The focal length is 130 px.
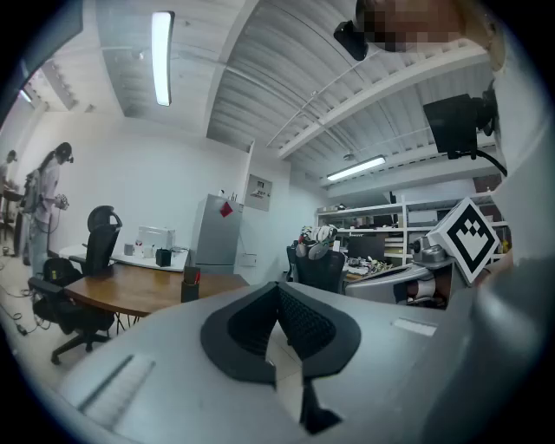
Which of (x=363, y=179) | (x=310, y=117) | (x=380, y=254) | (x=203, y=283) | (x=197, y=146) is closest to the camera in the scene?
(x=203, y=283)

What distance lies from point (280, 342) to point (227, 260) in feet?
4.399

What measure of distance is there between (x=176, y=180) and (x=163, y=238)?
1.158 metres

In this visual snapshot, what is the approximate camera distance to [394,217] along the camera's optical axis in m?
4.460

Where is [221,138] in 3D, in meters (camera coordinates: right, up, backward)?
(-1.076, 1.590, -2.189)

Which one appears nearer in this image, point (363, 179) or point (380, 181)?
point (380, 181)

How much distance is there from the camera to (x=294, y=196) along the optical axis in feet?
9.906

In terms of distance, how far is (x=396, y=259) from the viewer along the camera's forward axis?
1.750 metres

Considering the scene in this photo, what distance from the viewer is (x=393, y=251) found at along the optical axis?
177.7 cm

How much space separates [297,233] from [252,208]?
129.2cm

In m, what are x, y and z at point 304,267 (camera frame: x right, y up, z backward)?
(0.273, -0.468, -1.231)

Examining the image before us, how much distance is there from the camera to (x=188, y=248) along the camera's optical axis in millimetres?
1737

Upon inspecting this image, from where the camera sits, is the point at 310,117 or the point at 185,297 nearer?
the point at 185,297

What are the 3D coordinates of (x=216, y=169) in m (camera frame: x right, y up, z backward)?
(-1.051, 0.878, -2.070)

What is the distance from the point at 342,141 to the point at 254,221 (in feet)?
7.150

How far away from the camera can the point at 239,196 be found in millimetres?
2226

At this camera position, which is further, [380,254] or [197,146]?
[197,146]

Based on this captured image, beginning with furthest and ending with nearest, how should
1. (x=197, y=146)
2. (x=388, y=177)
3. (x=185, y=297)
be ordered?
(x=388, y=177) → (x=197, y=146) → (x=185, y=297)

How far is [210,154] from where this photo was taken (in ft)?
6.610

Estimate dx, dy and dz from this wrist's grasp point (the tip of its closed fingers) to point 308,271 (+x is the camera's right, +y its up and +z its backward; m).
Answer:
(0.297, -0.454, -1.101)

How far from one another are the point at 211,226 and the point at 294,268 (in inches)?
42.56

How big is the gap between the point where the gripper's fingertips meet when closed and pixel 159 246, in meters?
1.422

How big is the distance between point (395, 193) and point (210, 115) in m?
6.852

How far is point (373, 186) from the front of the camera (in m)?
2.766

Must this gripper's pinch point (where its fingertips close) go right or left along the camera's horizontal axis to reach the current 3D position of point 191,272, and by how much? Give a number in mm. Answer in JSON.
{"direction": "left", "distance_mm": 436}

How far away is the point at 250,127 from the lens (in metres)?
2.023

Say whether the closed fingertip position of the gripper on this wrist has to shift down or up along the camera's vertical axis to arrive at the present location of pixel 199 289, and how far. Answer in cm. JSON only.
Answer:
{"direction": "down", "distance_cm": 35.3}
